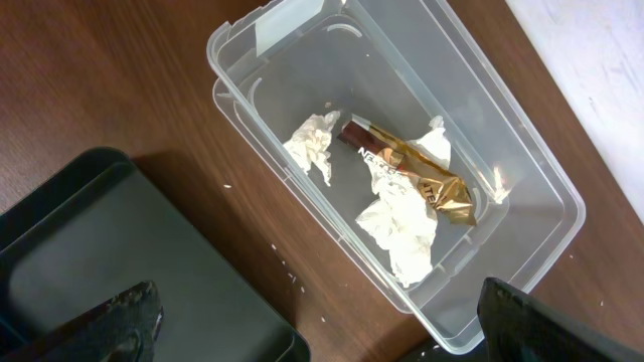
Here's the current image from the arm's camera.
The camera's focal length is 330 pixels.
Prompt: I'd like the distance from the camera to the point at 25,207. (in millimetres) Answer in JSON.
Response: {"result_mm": 265}

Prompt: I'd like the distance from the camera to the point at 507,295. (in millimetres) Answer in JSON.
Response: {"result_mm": 82}

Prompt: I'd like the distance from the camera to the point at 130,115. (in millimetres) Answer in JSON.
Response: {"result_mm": 310}

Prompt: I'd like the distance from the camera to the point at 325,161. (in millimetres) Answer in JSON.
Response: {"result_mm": 315}

